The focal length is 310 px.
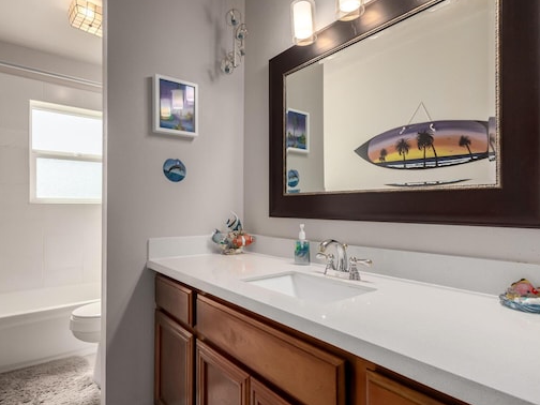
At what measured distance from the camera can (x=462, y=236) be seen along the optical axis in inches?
40.9

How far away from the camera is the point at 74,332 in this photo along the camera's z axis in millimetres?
2149

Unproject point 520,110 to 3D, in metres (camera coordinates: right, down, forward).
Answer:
(0.71, -0.26, 0.90)

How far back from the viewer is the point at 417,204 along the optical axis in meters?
1.14

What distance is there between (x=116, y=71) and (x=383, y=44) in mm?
1282

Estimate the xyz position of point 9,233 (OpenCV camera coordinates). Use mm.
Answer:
(-2302, 268, 2715)

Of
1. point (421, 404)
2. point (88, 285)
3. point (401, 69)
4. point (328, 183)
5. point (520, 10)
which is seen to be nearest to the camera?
point (421, 404)

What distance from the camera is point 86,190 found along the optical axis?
10.5ft

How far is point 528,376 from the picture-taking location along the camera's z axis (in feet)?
1.64

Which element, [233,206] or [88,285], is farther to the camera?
[88,285]

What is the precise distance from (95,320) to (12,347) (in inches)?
25.9

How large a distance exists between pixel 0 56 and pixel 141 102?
6.95 ft

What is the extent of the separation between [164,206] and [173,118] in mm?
492

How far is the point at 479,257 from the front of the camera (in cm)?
99

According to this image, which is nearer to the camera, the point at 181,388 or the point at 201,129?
the point at 181,388

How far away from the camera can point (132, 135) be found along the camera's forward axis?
162 cm

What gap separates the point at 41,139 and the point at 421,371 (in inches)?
141

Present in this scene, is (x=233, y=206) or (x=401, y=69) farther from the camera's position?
(x=233, y=206)

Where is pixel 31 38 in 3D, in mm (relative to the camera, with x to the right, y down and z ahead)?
(-2087, -1440, 2677)

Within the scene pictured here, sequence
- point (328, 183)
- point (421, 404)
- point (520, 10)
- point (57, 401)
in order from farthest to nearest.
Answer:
point (57, 401) → point (328, 183) → point (520, 10) → point (421, 404)

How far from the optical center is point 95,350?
2546 millimetres

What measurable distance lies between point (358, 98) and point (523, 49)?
0.58 meters

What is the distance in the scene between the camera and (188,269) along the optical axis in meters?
1.41
